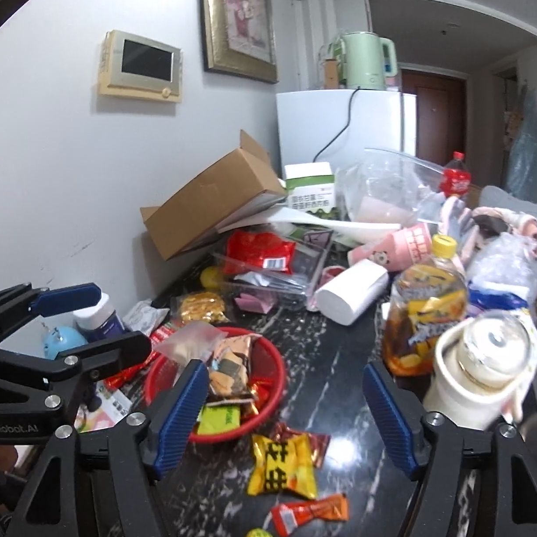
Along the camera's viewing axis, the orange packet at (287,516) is 0.203 meters out.
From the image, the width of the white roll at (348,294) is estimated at 0.075 meters.
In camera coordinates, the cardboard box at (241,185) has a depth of 0.405 meters.
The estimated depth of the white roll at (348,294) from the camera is 0.433 meters.
